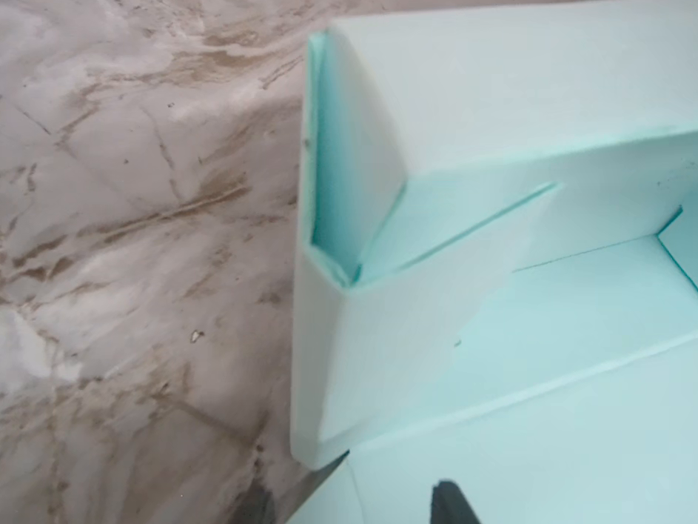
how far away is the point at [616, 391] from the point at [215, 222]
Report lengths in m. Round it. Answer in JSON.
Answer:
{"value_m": 0.15}
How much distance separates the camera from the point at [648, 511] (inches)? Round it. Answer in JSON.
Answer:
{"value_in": 6}
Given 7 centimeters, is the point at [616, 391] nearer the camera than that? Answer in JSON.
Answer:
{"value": false}
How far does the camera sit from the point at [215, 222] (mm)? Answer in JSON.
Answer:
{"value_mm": 176}
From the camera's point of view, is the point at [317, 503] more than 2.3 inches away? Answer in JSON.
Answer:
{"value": true}
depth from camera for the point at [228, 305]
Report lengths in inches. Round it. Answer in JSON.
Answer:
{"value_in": 6}
